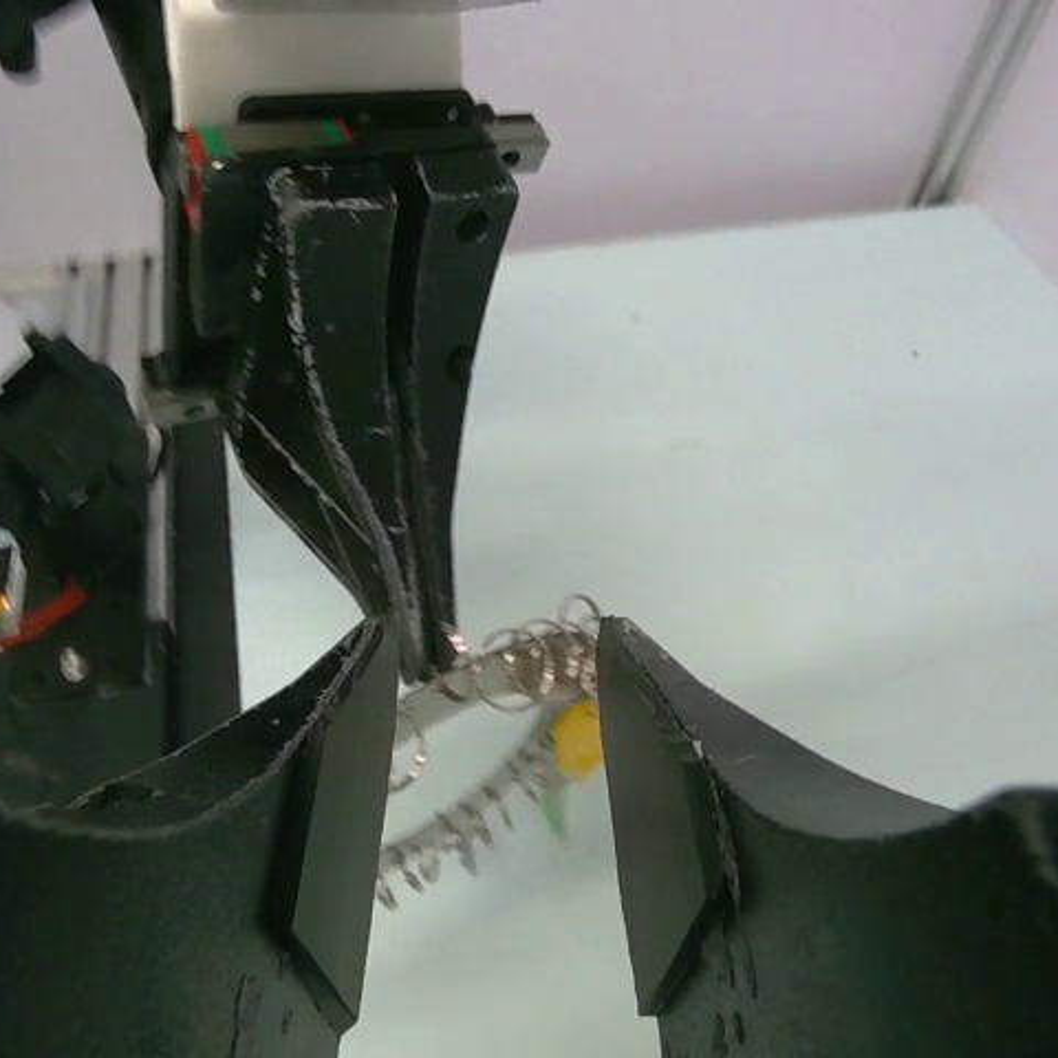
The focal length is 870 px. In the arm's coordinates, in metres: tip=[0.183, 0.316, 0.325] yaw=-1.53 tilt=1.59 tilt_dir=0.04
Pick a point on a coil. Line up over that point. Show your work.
Coil: pixel (534, 671)
Where the gripper would land: (475, 1018)
Error right in the picture: about 0.014 m
Error up in the picture: about 0.051 m
Picture right, in the arm's axes = (cos(yaw), sin(yaw)) = (cos(-1.53), sin(-1.53)) = (0.041, -0.999)
Picture up, in the arm's axes = (-sin(yaw), cos(yaw)) = (0.999, 0.041)
Move = error right * picture right + error up * picture up = 0.014 * (0.041, -0.999) + 0.051 * (0.999, 0.041) = (0.052, -0.012) m
Target = tip + move = (0.183, 0.316) + (0.052, -0.012) = (0.235, 0.304) m
Length of the move = sqrt(0.052^2 + (-0.012)^2) = 0.053 m
Lined up already (within 0.02 m)? 0.053 >= 0.02, so no
